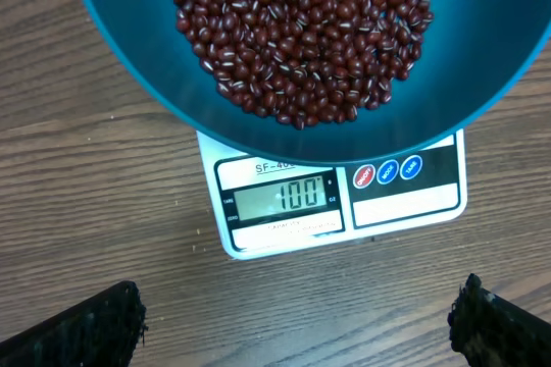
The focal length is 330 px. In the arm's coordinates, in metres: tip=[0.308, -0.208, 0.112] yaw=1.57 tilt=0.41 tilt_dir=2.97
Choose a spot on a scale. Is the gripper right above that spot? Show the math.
Scale: at (289, 208)
Going straight down, the gripper lands at: (291, 232)
Gap right in the image ≈ -0.001 m
Gap up in the image ≈ 0.014 m
Image right, in the arm's axes = (cos(yaw), sin(yaw)) = (cos(1.57), sin(1.57)) = (0.001, 1.000)
Image up, in the arm's axes = (-sin(yaw), cos(yaw)) = (-1.000, 0.001)
Move = gap right * image right + gap up * image up = -0.001 * (0.001, 1.000) + 0.014 * (-1.000, 0.001) = (-0.014, -0.001) m
New position = tip + move = (0.308, -0.208) + (-0.014, -0.001) = (0.294, -0.209) m
Length of the move = sqrt((-0.014)^2 + (-0.001)^2) = 0.014 m
Lined up (within 0.02 m)? 0.014 < 0.02, so yes
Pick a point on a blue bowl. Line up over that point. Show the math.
Blue bowl: at (486, 36)
Going straight down, the gripper lands at: (291, 232)
Gap right in the image ≈ 0.078 m
Gap up in the image ≈ 0.093 m
Image right, in the arm's axes = (cos(yaw), sin(yaw)) = (cos(1.57), sin(1.57)) = (0.001, 1.000)
Image up, in the arm's axes = (-sin(yaw), cos(yaw)) = (-1.000, 0.001)
Move = gap right * image right + gap up * image up = 0.078 * (0.001, 1.000) + 0.093 * (-1.000, 0.001) = (-0.093, 0.078) m
New position = tip + move = (0.308, -0.208) + (-0.093, 0.078) = (0.215, -0.130) m
Length of the move = sqrt((-0.093)^2 + 0.078^2) = 0.121 m
Lined up already (within 0.02 m)? 0.121 >= 0.02, so no
